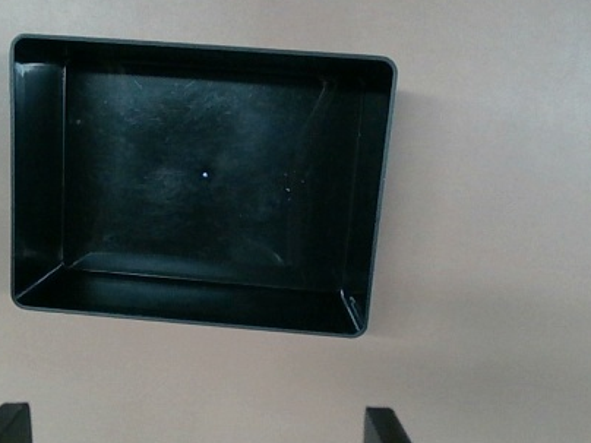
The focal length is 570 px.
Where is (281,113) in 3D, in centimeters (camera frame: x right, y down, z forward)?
(-1.5, -10.8, 56.4)

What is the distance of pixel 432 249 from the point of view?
1.957 feet

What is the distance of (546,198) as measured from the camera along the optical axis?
1.939ft

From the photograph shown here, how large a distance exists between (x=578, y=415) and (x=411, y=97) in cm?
38.7

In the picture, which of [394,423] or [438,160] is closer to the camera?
[394,423]

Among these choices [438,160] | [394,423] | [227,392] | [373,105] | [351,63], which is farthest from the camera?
[227,392]

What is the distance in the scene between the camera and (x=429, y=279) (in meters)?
0.602

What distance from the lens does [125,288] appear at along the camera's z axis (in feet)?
1.830

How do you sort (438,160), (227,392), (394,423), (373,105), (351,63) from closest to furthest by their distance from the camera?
(394,423) → (351,63) → (373,105) → (438,160) → (227,392)

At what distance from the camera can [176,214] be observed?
0.581 meters

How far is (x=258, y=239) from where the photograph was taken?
1.930 ft

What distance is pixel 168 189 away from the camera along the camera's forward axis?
57.6 centimetres

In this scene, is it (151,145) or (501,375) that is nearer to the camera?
(151,145)

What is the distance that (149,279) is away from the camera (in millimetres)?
586

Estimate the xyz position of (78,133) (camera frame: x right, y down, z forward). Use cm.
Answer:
(-22.3, -9.0, 56.1)

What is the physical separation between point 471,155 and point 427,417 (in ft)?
0.934

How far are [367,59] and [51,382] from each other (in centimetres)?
47.6

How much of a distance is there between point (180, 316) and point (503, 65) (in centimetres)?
39.1

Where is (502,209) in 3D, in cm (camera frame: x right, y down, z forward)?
(20.7, -1.2, 59.2)

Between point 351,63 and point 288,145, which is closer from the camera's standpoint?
point 351,63

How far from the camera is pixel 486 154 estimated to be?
1.904 ft

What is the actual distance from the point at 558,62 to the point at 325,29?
22.6 centimetres

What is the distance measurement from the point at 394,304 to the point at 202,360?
213mm
